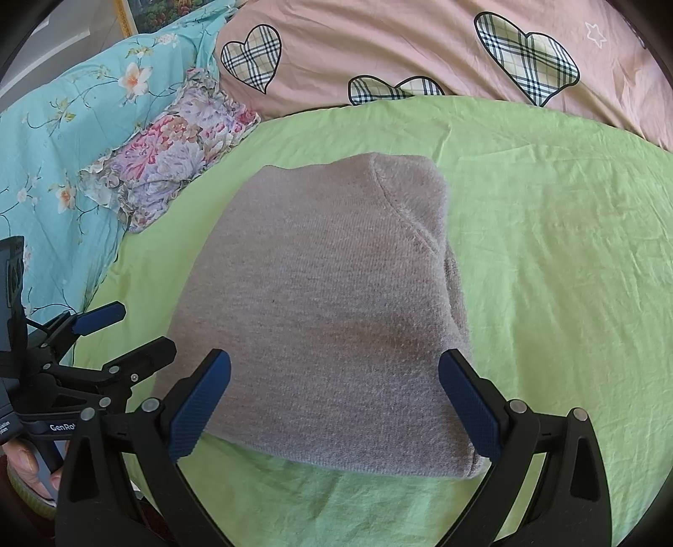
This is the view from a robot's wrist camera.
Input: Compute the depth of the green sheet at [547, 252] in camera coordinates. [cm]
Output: 18.4 centimeters
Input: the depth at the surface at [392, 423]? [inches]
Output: 4.6 inches
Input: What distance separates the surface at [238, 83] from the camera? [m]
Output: 0.499 meters
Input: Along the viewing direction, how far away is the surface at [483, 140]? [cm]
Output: 29.3 centimeters
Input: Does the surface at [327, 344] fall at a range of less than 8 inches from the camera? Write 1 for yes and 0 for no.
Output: 1
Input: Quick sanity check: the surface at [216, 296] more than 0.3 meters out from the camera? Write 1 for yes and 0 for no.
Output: 0
